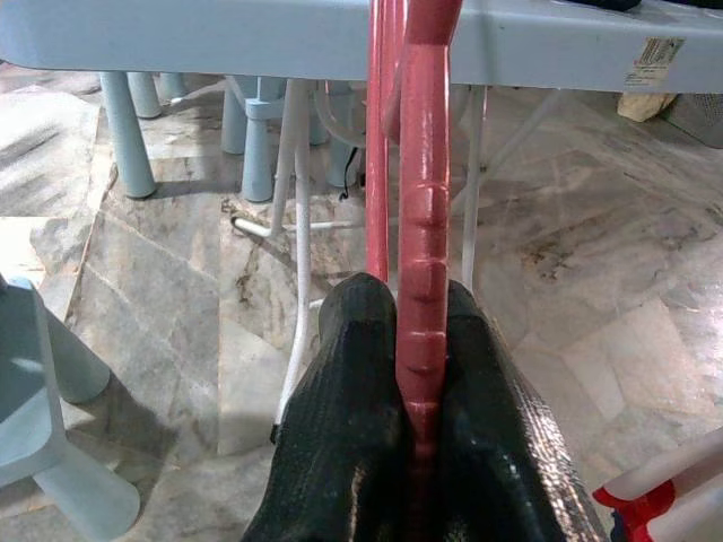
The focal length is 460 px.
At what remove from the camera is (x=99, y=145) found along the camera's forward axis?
1.332 metres

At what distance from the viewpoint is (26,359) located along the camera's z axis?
545 millimetres

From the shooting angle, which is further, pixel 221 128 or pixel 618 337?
pixel 221 128

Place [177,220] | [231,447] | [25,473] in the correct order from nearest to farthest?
[25,473]
[231,447]
[177,220]

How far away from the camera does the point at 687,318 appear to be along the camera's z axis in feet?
3.701

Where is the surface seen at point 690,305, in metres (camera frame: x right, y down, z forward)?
(0.842, 0.103, 1.160)

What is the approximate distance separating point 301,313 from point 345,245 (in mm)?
362

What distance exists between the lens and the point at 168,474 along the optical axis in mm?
750

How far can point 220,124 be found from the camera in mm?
1474

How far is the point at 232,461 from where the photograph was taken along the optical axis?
0.775 meters

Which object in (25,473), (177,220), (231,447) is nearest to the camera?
(25,473)

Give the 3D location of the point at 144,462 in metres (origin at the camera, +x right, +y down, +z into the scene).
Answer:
(-0.364, 0.330, 0.759)

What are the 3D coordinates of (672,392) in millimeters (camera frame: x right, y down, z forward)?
(668, 273, 974)

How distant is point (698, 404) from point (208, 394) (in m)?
1.008

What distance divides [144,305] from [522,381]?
1020 mm

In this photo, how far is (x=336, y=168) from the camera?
1.295 m

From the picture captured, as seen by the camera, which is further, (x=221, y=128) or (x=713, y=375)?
(x=221, y=128)

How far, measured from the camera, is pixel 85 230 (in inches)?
42.90

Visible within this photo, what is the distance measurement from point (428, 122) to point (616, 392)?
107.7 cm

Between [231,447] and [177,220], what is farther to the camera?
[177,220]

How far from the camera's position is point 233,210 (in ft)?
3.921

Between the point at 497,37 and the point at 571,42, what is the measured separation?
0.047 meters
